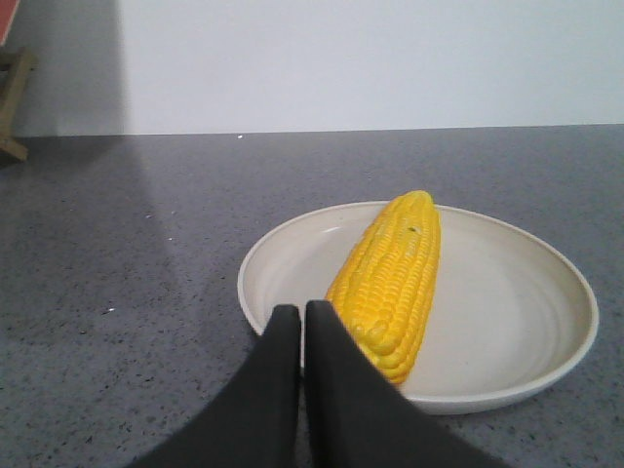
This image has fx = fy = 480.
Is the distance from the camera to the spot at [353, 154] greater than the distance to the spot at [403, 246]? (Y/N)
Answer:
Y
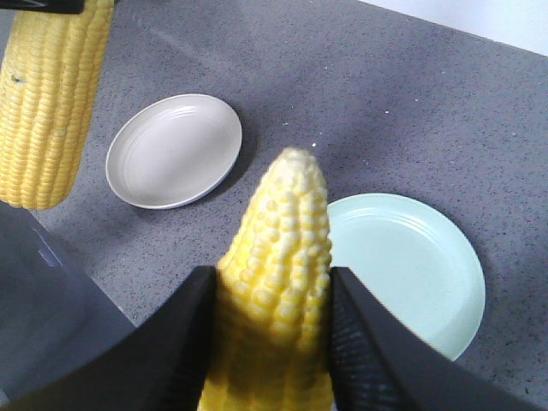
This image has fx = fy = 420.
Is the distance from the camera to the spot at [193, 156] greater than the distance to the spot at [389, 322]? (Y/N)
Answer:
Y
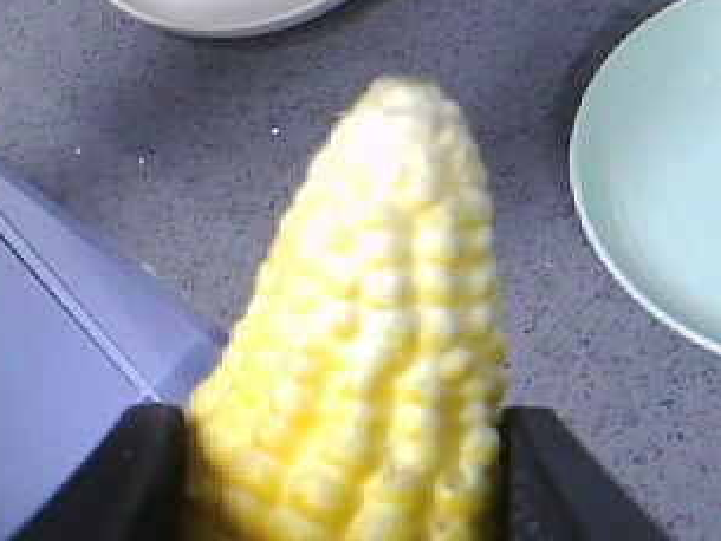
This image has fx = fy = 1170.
Is the distance from the camera to the spot at [81, 223] greater than the distance to the spot at [195, 419]? (Y/N)
Answer:
Y
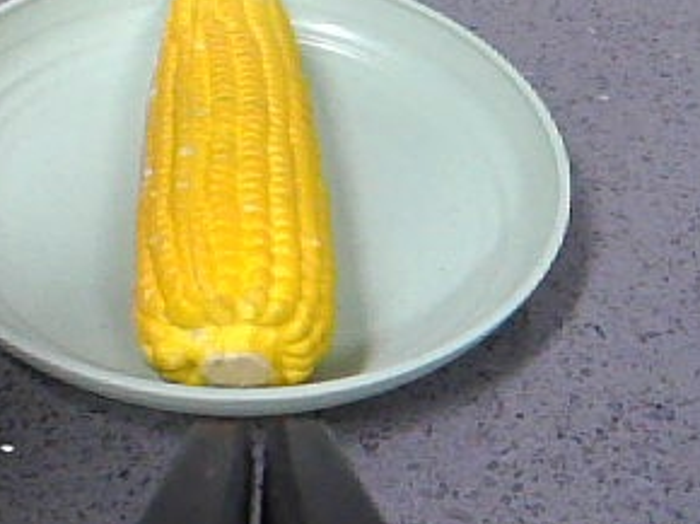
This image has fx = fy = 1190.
Is the distance from the camera to the spot at [30, 32] greater than the distance to the spot at [561, 392]? (Y/N)
Answer:
Y
